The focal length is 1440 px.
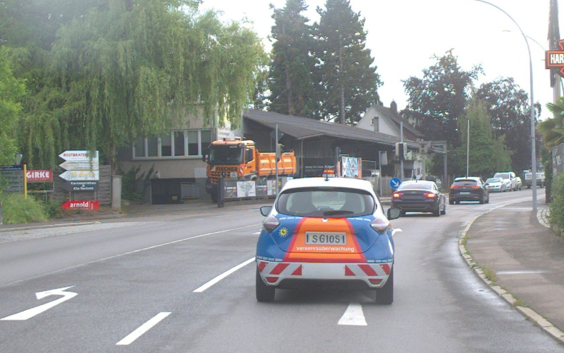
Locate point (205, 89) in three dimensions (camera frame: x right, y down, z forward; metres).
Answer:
(-3.83, -4.31, 72.05)

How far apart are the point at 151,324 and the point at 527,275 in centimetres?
827

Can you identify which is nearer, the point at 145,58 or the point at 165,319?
the point at 165,319

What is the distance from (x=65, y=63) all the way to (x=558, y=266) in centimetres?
4887

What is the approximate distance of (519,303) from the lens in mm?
17634

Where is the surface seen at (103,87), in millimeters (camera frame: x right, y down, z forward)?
(-8482, -4194, 68874)

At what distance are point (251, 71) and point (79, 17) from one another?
32.8 feet

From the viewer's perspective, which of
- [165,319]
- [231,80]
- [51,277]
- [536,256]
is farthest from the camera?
[231,80]

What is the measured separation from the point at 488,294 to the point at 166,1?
52.7 m

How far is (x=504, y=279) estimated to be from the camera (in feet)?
68.2

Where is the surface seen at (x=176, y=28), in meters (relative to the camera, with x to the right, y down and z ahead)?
(-5.01, -6.97, 68.93)

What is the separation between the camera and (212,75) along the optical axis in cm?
7234

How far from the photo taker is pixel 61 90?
227 feet

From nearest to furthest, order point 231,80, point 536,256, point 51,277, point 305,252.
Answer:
point 305,252 < point 51,277 < point 536,256 < point 231,80

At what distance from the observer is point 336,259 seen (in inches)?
659

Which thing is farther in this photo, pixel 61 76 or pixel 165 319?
pixel 61 76

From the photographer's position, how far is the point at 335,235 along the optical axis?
16.8 m

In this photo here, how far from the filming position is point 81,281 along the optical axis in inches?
810

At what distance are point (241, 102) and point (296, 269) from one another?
59468 mm

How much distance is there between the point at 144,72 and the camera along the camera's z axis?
224 feet

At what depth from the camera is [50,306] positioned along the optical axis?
55.0 feet

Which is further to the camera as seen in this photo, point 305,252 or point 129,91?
point 129,91

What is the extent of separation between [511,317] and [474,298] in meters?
2.21
